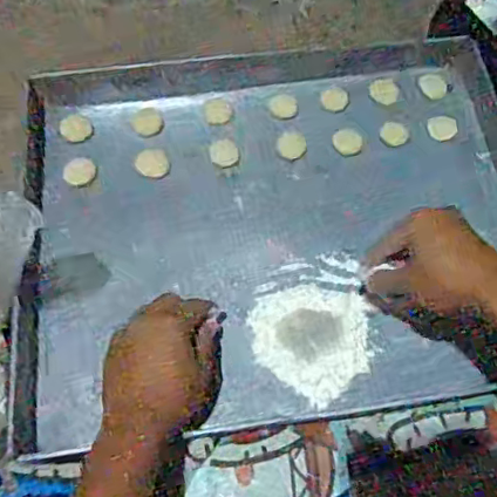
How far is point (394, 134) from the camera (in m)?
0.765
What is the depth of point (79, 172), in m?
0.716
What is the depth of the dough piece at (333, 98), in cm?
78.5
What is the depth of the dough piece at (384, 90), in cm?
78.9
